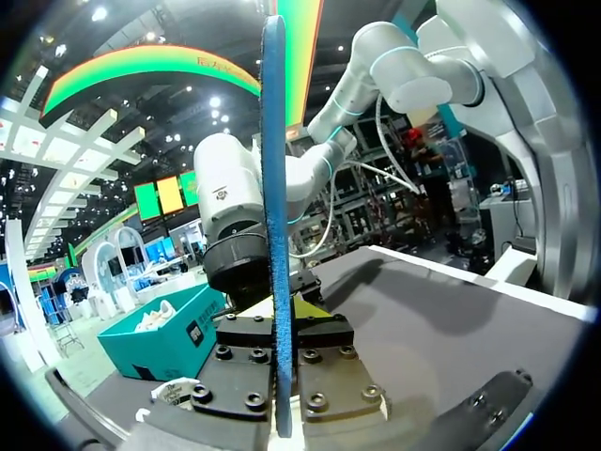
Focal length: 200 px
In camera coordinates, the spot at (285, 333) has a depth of 7.3 cm.
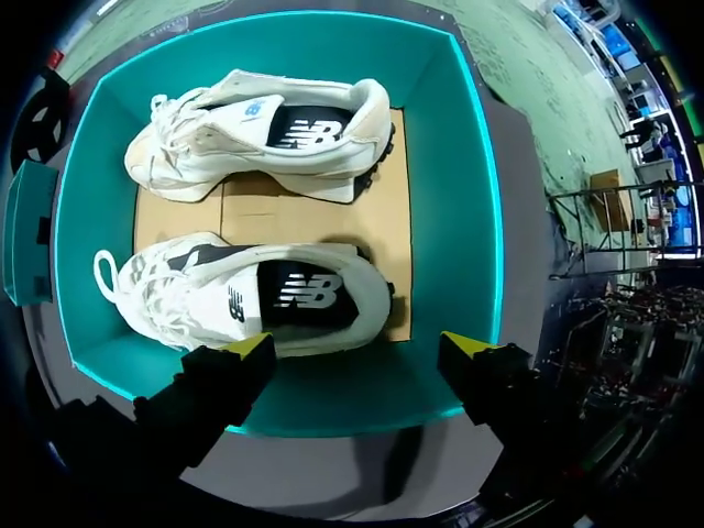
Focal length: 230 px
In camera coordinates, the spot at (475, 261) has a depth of 14.2 cm.
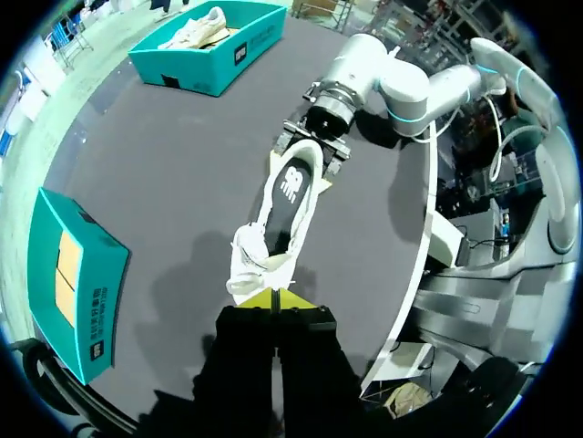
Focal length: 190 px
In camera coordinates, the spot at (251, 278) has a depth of 27.8 cm.
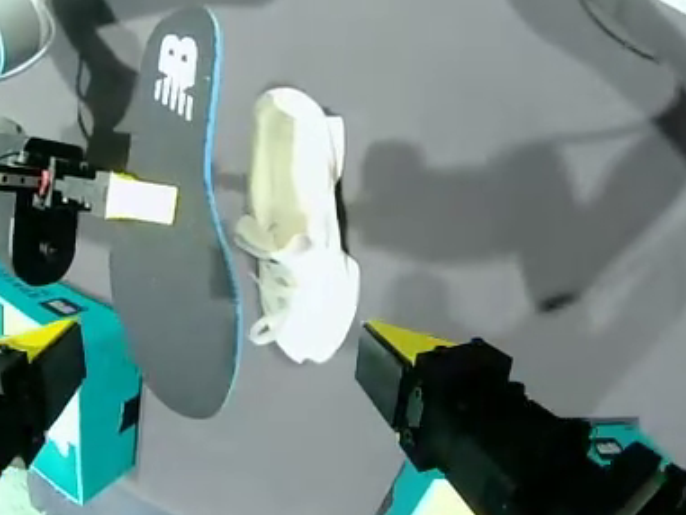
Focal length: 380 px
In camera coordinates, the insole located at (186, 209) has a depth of 19.6 cm.
